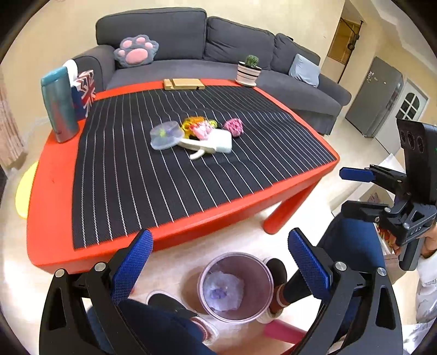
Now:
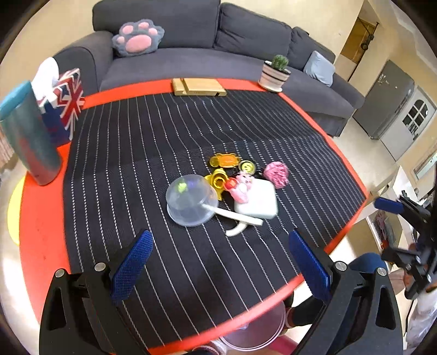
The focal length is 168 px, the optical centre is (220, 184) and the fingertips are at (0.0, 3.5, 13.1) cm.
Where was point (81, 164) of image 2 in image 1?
[94, 128]
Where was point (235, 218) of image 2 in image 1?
[195, 144]
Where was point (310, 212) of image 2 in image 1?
[268, 156]
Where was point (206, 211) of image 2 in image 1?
[174, 139]
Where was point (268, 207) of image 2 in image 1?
[224, 143]
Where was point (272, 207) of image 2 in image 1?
[228, 143]
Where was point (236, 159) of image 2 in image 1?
[203, 119]
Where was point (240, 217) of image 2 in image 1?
[199, 143]
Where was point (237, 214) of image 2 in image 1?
[197, 142]
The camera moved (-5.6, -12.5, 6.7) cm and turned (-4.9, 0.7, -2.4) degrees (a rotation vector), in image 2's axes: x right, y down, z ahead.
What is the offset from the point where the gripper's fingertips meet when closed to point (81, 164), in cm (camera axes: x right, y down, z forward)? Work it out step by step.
In image 1: (94, 128)
Lens distortion: too large to triangulate
Depth ≈ 19.2 cm
Right of the camera ≈ -21.4 cm
Down from the camera ≈ -3.2 cm
From the fingertips = (right, down, depth) − fingertips = (-21.4, -3.2, 19.2) − (0.0, 3.5, 13.1) = (-21.4, -6.7, 6.1) cm
If I closed now, would that point be between the fingertips? no
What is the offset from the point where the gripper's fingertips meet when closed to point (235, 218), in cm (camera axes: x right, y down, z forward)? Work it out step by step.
In image 1: (195, 144)
Lens distortion: small
Without the rotation = (195, 144) rotated by (4.9, -0.7, 2.4) degrees = (194, 127)
Shift in y = 127 − 218 = -91 px
Pixels from centre = 127 − 184 = -57 px
Depth = (focal length × move down − pixels from centre × move ahead) ÷ shift = (168 × (-12.5) − (-57) × 6.7) ÷ (-91) = (-2100 − (-381.9)) ÷ (-91) = -1718.1 ÷ (-91) = 18.9 cm
Right of the camera = (x − centre x) × depth ÷ focal length = (235 − 220) × 18.9 ÷ 168 = 1.7 cm
Down from the camera = (y − centre y) × depth ÷ focal length = (218 − 184) × 18.9 ÷ 168 = 3.8 cm
From the fingertips = (right, down, depth) − fingertips = (1.7, 3.8, 18.9) − (0.0, 3.5, 13.1) = (1.7, 0.3, 5.8) cm
If I closed now, would that point be between the fingertips? no
